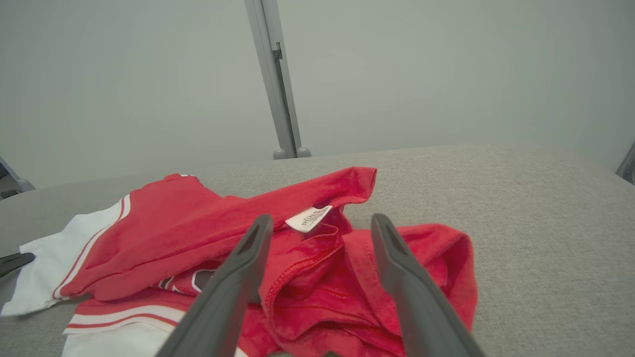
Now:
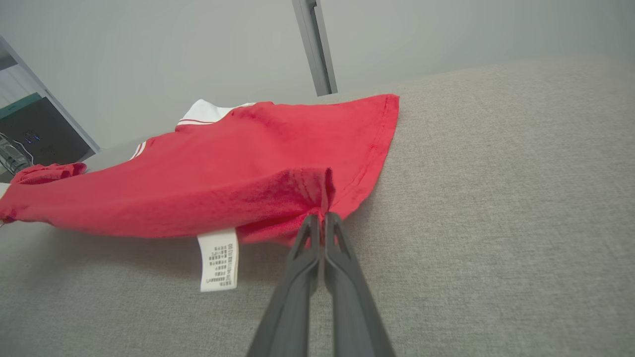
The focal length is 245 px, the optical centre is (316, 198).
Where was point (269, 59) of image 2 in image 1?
[229, 103]
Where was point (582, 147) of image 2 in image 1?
[571, 294]
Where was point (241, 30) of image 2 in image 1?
[198, 71]
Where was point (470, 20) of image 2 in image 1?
[431, 89]
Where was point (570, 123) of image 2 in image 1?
[552, 254]
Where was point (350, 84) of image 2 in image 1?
[314, 136]
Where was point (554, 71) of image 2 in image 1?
[521, 169]
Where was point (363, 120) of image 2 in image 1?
hidden
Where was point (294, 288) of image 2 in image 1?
on the gripper
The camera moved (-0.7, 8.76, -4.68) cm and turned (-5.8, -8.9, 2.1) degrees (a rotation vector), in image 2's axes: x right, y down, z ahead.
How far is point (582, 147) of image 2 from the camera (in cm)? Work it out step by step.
Same point in image 1: (571, 294)
Lens distortion: too large to triangulate
Depth by eye ≈ 18.8 cm
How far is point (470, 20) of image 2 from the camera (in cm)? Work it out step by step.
Same point in image 1: (431, 89)
Lens distortion: too large to triangulate
Depth by eye ≈ 56.2 cm
